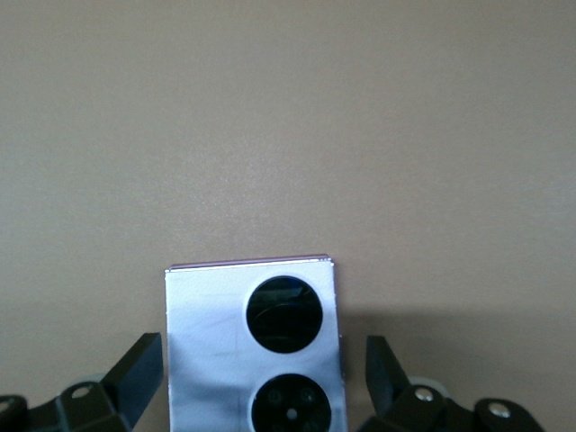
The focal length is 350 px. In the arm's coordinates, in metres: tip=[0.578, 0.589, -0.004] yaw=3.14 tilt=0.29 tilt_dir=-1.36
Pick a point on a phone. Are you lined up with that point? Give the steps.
Phone: at (255, 366)
Spot straight below the gripper: (267, 344)
Error right in the picture ≈ -0.003 m
Error up in the picture ≈ -0.005 m
Picture right, in the arm's axes = (cos(yaw), sin(yaw)) = (cos(3.14), sin(3.14)) = (-1.000, 0.002)
Picture up, in the arm's axes = (-sin(yaw), cos(yaw)) = (-0.002, -1.000)
Move = error right × picture right + error up × picture up = -0.003 × (-1.000, 0.002) + (-0.005) × (-0.002, -1.000) = (0.003, 0.005) m
New position = tip + move = (0.578, 0.589) + (0.003, 0.005) = (0.581, 0.594) m
Length of the move = √(0.003² + 0.005²) = 0.006 m
Lined up (within 0.02 m)? 0.006 < 0.02, so yes
